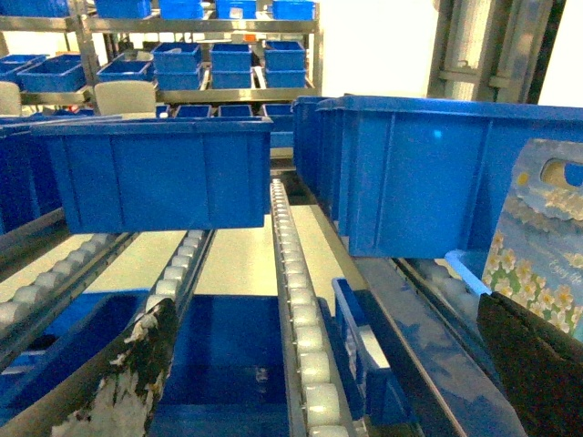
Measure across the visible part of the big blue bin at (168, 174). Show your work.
Real size: about 31.5 cm
Endpoints: (57, 179), (268, 170)
Size in pixels = sqrt((268 - 57)^2 + (179 - 170)^2) = 211 px
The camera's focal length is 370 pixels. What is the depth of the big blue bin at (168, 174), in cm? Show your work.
Depth = focal length * real size / size in pixels = 370 * 31.5 / 211 = 55.2 cm
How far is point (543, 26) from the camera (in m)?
0.78
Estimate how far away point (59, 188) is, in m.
0.55
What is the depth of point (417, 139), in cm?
37.9
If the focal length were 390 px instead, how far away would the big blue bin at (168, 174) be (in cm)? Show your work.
Depth = focal length * real size / size in pixels = 390 * 31.5 / 211 = 58.2 cm
